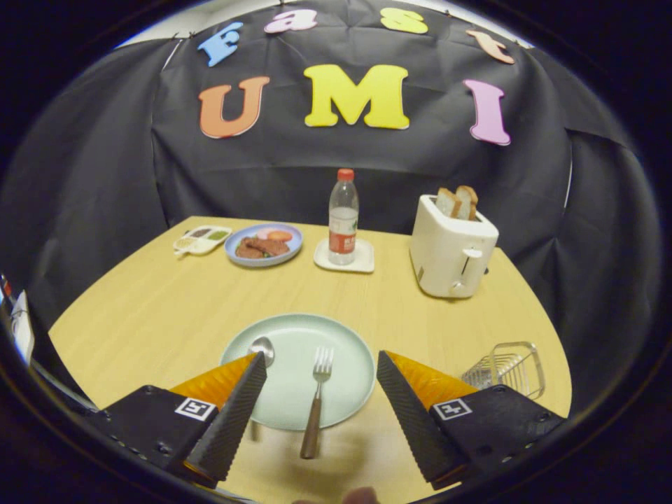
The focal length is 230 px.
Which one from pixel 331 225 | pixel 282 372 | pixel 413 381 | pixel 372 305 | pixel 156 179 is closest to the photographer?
pixel 413 381

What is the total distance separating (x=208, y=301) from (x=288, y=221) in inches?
20.54

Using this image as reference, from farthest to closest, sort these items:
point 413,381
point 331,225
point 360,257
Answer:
point 360,257 → point 331,225 → point 413,381

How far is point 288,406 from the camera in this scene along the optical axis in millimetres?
203

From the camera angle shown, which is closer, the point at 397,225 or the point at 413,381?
the point at 413,381

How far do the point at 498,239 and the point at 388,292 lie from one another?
62.2 centimetres

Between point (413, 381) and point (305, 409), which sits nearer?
point (413, 381)

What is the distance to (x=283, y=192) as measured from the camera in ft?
2.550

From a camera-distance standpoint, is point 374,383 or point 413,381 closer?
point 413,381

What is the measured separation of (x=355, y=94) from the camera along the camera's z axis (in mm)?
573

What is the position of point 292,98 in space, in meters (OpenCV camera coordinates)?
(-0.145, -0.623, 0.601)

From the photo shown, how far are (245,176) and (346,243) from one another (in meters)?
0.551

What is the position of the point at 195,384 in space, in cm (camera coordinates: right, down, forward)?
(-7.1, 7.8, 7.8)

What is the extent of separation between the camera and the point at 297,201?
0.787m

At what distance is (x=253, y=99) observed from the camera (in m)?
0.604

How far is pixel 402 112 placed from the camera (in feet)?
1.904

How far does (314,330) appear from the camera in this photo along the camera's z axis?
32.1 cm

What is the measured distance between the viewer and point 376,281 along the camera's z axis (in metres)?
0.471

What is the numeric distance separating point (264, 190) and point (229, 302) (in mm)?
551

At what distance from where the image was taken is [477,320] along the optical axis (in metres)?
0.351

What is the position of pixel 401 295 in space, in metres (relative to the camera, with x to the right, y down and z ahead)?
(0.130, 0.098, 0.426)

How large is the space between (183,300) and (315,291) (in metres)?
0.271

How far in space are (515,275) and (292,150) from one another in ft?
2.763
